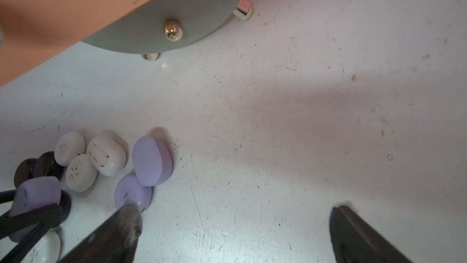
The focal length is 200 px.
What lateral direction should the gripper take to approach the round lilac case at <151, 158>?
Answer: left
Toward the round lilac case at <151, 158>, does the gold knob at <173, 26> need to move up or down in the image?
Answer: down
Would 30 cm of travel straight ahead put the fingertips further forward than the gold knob at <173, 26>?
Answer: yes
